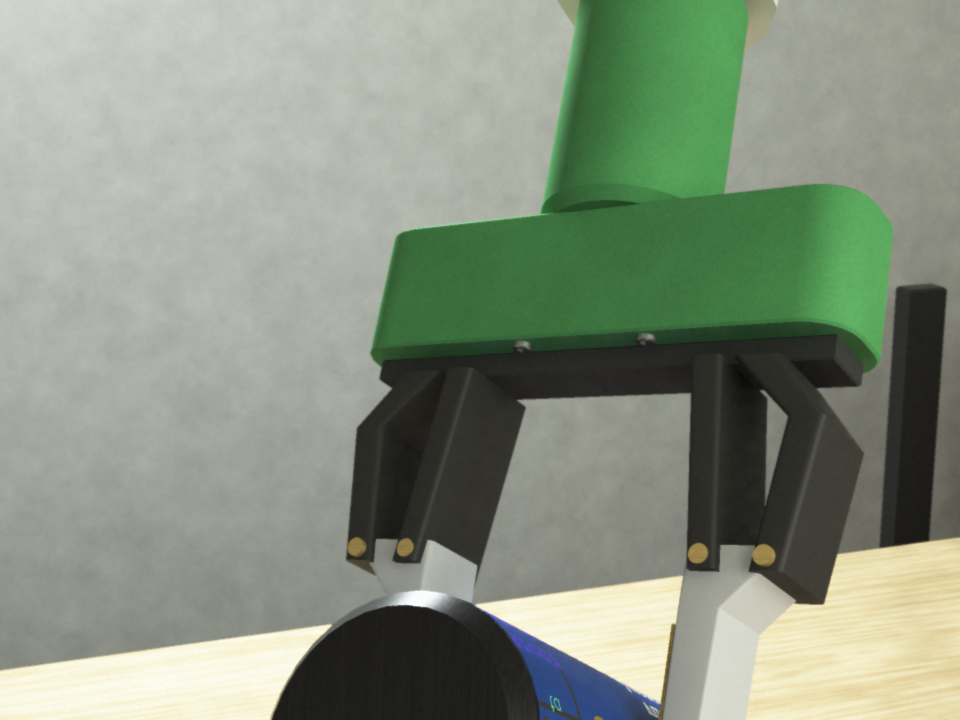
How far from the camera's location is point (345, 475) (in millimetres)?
2924

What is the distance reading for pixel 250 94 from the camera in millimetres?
2709

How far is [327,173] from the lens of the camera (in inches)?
109.61

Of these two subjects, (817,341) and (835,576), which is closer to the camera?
(817,341)

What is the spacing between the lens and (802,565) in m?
0.347

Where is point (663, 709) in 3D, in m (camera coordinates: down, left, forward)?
(0.074, -0.039, 0.344)

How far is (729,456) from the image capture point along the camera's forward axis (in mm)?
362

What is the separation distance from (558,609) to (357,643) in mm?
817

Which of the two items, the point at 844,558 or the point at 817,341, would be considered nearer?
the point at 817,341

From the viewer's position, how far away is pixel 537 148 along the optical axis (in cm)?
290.3

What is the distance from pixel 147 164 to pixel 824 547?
2.432m

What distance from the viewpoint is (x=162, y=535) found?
2.834 meters

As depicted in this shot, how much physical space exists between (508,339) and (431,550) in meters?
0.055

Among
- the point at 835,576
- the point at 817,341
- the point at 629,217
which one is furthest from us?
the point at 835,576

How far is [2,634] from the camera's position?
9.114 ft

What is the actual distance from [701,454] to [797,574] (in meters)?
0.034

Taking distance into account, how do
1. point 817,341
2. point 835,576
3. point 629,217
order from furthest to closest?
point 835,576 > point 629,217 > point 817,341

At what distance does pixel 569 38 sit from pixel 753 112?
0.400 metres

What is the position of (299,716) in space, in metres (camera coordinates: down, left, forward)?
(0.072, 0.037, 0.330)

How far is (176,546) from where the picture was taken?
2.847 m

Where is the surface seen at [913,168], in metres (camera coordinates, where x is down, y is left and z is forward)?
(-0.375, -0.848, 3.178)

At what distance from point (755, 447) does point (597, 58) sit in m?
0.108

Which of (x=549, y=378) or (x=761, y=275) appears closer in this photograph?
(x=761, y=275)
